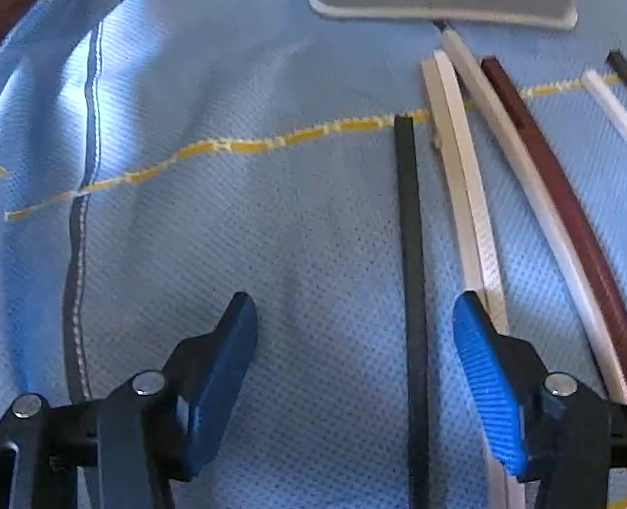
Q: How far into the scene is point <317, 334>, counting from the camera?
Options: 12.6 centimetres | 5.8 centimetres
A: 12.6 centimetres
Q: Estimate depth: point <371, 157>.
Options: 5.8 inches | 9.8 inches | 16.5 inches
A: 5.8 inches
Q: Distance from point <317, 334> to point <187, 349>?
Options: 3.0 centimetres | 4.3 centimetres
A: 4.3 centimetres
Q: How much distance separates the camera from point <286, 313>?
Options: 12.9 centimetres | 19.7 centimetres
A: 12.9 centimetres
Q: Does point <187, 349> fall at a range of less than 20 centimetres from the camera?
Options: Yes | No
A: Yes
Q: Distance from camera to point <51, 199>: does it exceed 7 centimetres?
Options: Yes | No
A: Yes
